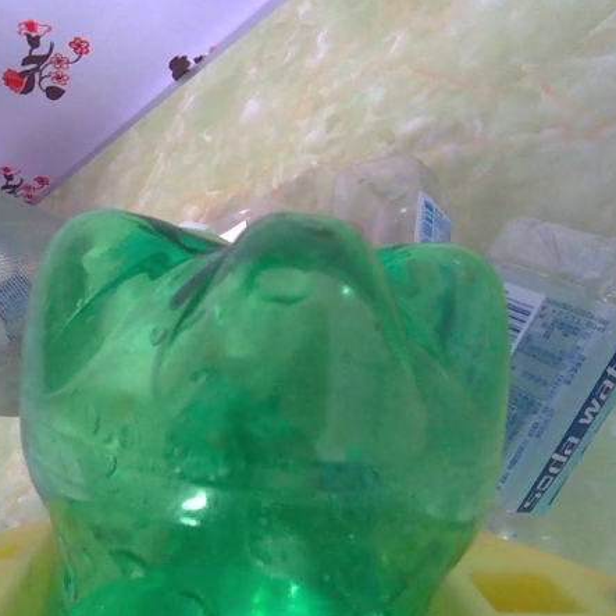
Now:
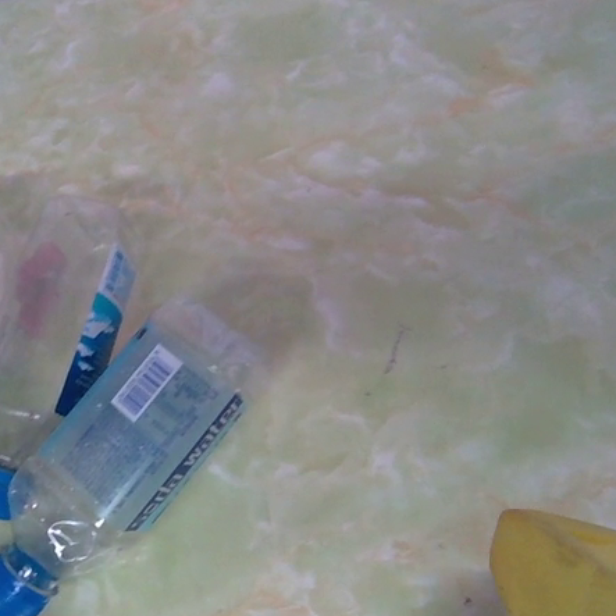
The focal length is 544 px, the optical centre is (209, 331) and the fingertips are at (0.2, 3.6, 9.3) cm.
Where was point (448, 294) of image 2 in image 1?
out of view
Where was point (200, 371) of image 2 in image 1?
[574, 301]
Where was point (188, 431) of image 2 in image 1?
[577, 376]
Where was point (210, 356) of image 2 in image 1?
[583, 280]
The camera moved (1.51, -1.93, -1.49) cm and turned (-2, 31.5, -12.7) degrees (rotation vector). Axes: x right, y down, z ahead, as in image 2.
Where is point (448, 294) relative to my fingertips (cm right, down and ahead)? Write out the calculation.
Same point in image 1: out of view, so can't triangulate
Estimated depth ≈ 27.6 cm
Right of the camera = (x - centre x) × depth / focal length = (448 - 209) × 27.6 / 544 = 12.1 cm
Down from the camera = (y - centre y) × depth / focal length = (294 - 331) × 27.6 / 544 = -1.9 cm
From the fingertips = (right, down, depth) - fingertips = (12.1, -1.9, 27.6) - (0.2, 3.6, 9.3) = (11.9, -5.5, 18.3) cm
Is that point where the fingertips would close? no
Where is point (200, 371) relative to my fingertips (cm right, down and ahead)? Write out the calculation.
Same point in image 1: (574, 301)
Lens distortion: small
Corrected for the turn = (574, 301) rotated by (2, -31.5, 12.7) degrees = (234, 326)
Shift in y = 326 - 371 = -45 px
Pixels from centre = 326 - 331 = -5 px
Depth = (focal length × move down - pixels from centre × move ahead) / shift = (544 × (-1.93) - (-5) × (-1.49)) / (-45) = (-1049.92 - 7.45) / (-45) = -1057.37 / (-45) = 23.5 cm
Right of the camera = (x - centre x) × depth / focal length = (200 - 209) × 23.5 / 544 = -0.4 cm
Down from the camera = (y - centre y) × depth / focal length = (371 - 331) × 23.5 / 544 = 1.7 cm
From the fingertips = (right, down, depth) - fingertips = (-0.4, 1.7, 23.5) - (0.2, 3.6, 9.3) = (-0.6, -1.9, 14.2) cm
Is that point where the fingertips would close? no
